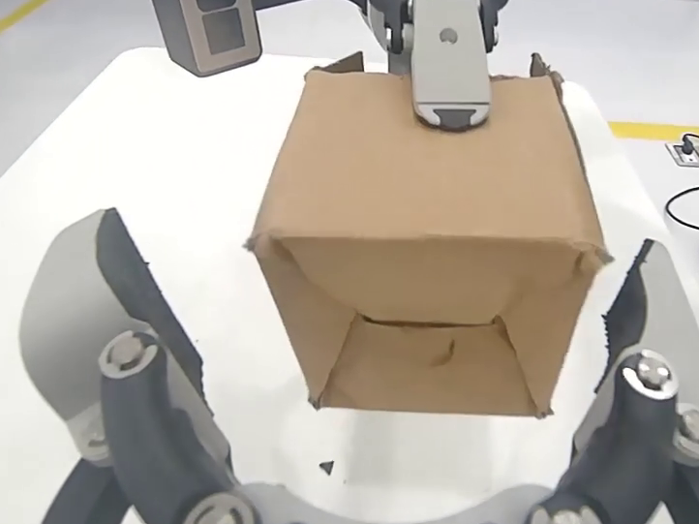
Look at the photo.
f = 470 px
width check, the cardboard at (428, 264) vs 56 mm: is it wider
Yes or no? yes
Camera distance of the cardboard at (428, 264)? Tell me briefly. The cardboard at (428, 264) has a depth from the camera of 0.103 m.
